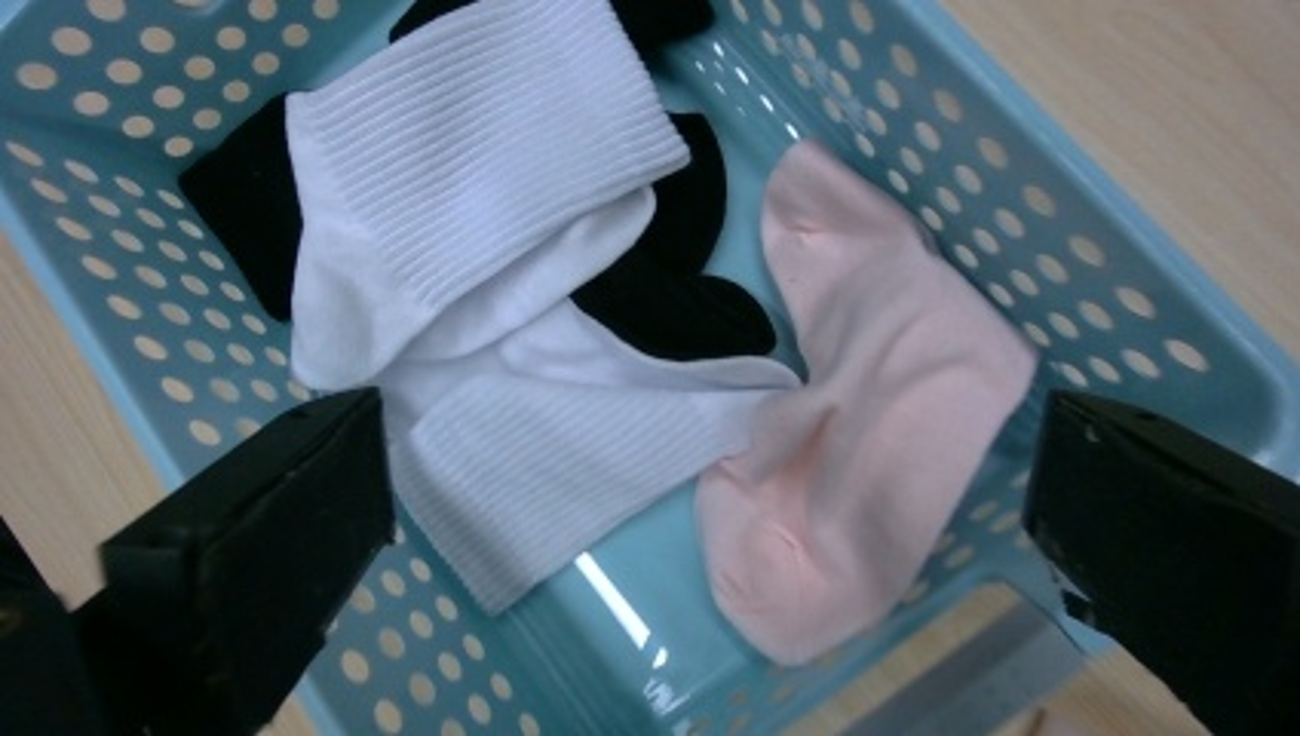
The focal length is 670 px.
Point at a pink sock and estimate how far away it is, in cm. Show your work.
Pixel: (875, 427)
Edge pixels: (715, 594), (925, 240)
Apparent size = sqrt((925 - 715)^2 + (594 - 240)^2) = 412 px
Physical size: about 11.8 cm
Distance from the camera = focal length * physical size / apparent size = 670 * 11.8 / 412 = 19.2 cm
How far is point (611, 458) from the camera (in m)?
0.21
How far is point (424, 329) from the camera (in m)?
0.21
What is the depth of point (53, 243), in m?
0.18
